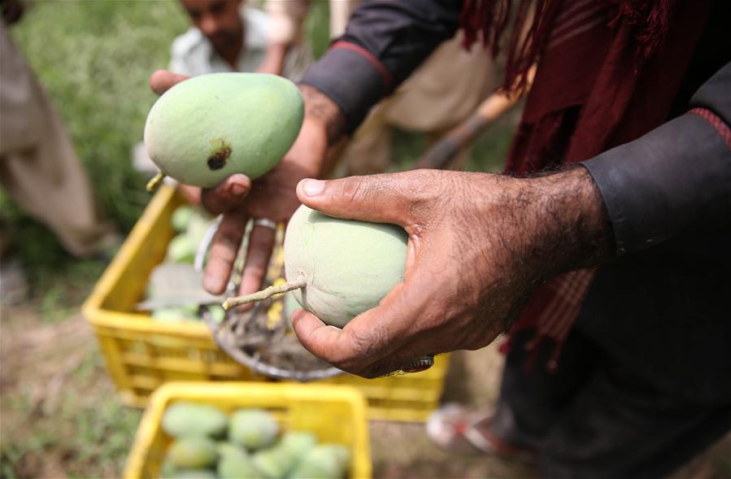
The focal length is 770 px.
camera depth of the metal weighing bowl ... 65 centimetres
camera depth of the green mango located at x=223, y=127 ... 53 centimetres
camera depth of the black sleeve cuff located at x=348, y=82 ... 62 centimetres
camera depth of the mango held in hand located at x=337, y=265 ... 47 centimetres
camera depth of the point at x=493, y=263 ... 43 centimetres
